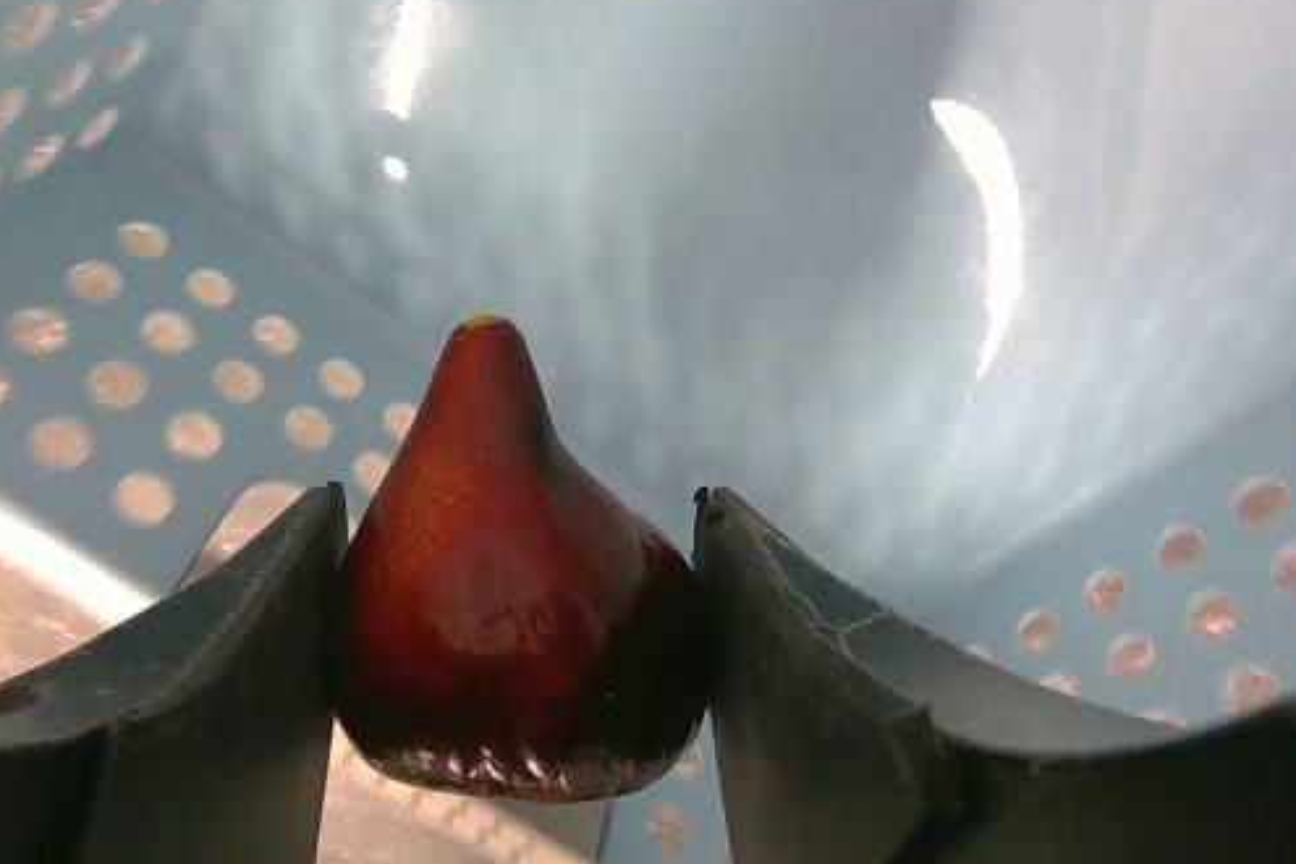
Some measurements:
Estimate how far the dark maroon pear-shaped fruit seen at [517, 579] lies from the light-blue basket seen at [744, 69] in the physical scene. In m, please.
approximately 0.101 m
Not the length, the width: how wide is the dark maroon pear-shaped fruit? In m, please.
approximately 0.042 m
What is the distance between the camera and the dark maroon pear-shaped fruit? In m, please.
approximately 0.114 m
